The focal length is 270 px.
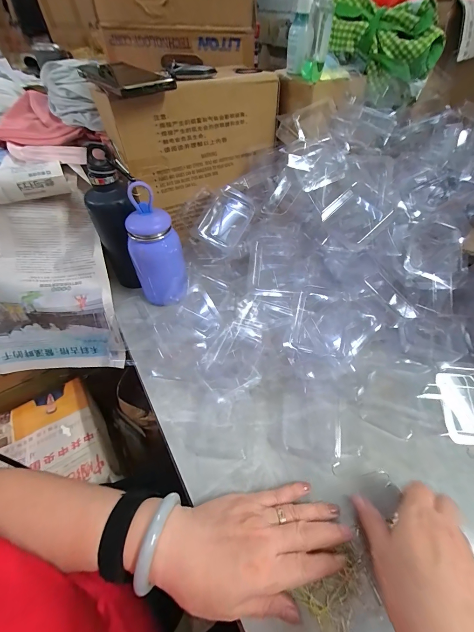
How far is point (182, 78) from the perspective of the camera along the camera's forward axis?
396 mm

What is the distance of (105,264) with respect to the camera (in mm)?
468

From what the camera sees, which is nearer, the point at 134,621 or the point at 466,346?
the point at 134,621

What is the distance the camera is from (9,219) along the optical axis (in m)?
0.425

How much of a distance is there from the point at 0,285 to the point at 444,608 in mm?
615

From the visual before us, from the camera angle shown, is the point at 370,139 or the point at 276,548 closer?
the point at 276,548

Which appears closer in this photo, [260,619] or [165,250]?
[260,619]

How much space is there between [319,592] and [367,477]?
10.8 centimetres

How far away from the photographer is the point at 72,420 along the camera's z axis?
641mm

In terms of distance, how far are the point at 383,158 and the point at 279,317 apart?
0.320m

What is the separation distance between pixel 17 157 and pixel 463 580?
27.39 inches

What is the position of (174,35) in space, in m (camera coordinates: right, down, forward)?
(-0.130, -0.592, 0.518)

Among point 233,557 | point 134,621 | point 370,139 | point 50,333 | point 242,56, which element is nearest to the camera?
point 233,557

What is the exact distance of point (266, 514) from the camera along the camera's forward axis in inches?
10.88

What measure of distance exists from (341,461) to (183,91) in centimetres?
52.9

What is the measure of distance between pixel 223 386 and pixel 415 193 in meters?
0.428

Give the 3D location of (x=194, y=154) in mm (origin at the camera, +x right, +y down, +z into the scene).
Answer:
(-72, -287, 454)

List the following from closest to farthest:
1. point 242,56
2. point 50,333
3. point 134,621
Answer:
point 134,621 → point 50,333 → point 242,56

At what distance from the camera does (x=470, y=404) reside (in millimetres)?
355

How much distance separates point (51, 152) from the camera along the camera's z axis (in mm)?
412

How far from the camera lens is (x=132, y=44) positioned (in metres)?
0.539

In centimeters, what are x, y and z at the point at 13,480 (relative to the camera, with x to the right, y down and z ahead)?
(-20.8, 15.1, 29.1)

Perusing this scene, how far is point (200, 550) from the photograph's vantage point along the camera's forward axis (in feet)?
0.824
